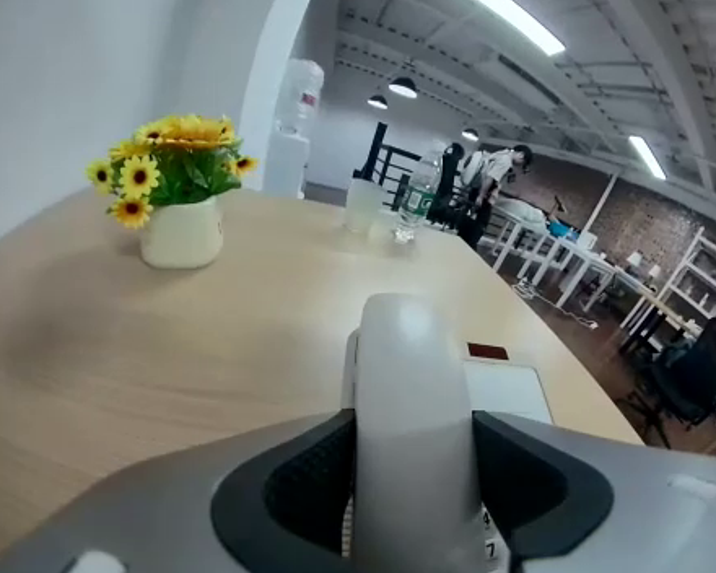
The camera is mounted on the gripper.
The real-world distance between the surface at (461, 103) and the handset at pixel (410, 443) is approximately 634.2 centimetres.
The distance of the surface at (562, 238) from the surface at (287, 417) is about 341.1 centimetres.
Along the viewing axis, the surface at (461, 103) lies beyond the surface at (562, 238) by 205.1 centimetres.
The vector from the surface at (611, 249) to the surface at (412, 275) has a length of 500.9 centimetres.
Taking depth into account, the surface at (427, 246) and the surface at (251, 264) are 39.6 centimetres apart.
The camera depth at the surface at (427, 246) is 56.9 centimetres.
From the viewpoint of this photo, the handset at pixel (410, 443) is 7.6 centimetres away.
